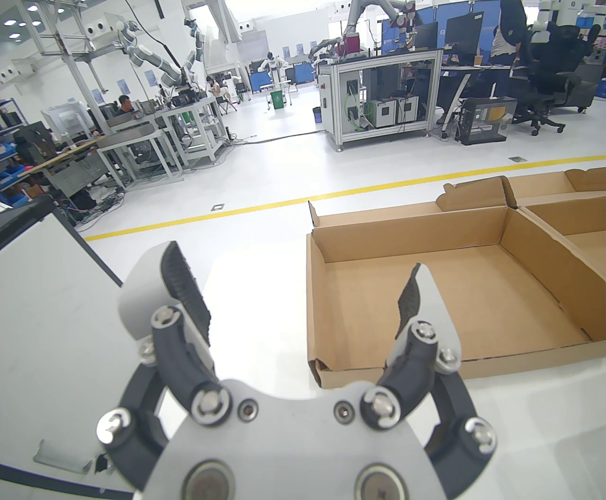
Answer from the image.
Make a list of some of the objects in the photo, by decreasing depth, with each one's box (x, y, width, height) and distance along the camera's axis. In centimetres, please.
black office chair: [235, 82, 16, 21]; 594.5 cm
black office chair: [285, 67, 13, 23]; 562.6 cm
green trash bin: [270, 90, 14, 19]; 546.5 cm
computer monitor: [41, 101, 54, 41]; 298.3 cm
computer monitor: [414, 22, 24, 28]; 259.4 cm
white metal workbench: [319, 49, 124, 102]; 233.0 cm
computer monitor: [445, 12, 39, 53]; 215.9 cm
open cardboard box: [308, 177, 199, 50]; 37.3 cm
open cardboard box: [307, 206, 299, 182]; 28.0 cm

